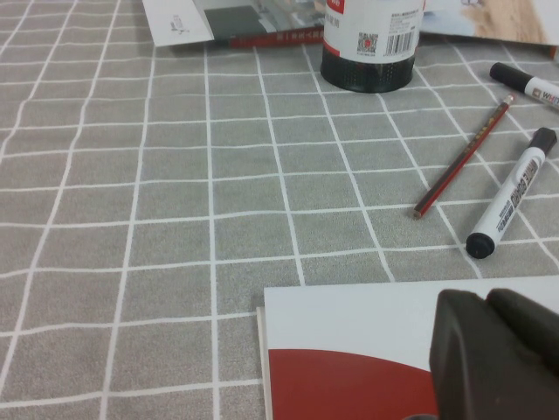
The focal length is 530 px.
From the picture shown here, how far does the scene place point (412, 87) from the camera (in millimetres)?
472

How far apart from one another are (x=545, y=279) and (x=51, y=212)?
298 millimetres

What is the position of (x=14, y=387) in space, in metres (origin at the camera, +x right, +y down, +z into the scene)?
(-0.120, 0.078, 0.246)

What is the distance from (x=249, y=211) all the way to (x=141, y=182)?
8.0 cm

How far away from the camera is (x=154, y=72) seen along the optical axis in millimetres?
491

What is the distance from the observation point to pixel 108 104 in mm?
445

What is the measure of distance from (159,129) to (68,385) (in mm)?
225

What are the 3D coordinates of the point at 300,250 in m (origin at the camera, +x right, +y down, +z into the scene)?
(0.016, 0.020, 0.314)

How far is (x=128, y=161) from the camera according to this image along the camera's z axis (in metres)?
0.383

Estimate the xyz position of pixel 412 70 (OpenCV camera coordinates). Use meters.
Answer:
(0.130, -0.138, 0.499)

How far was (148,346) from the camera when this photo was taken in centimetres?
26.3

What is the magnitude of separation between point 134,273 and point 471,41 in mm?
430

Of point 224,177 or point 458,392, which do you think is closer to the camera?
point 458,392

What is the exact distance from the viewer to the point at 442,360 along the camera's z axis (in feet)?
0.361

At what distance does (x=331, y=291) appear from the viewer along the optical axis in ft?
0.932

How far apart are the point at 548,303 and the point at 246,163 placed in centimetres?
21.1

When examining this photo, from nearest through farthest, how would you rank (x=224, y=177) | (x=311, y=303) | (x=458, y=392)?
(x=458, y=392) < (x=311, y=303) < (x=224, y=177)

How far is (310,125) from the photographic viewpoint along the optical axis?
42.5 centimetres

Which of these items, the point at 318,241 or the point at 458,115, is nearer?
the point at 318,241

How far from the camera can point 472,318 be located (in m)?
0.096

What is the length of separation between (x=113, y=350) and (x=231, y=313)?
0.197ft

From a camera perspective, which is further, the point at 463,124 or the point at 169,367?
the point at 463,124

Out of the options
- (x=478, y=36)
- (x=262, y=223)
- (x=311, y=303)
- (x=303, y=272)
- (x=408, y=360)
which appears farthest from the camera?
(x=478, y=36)
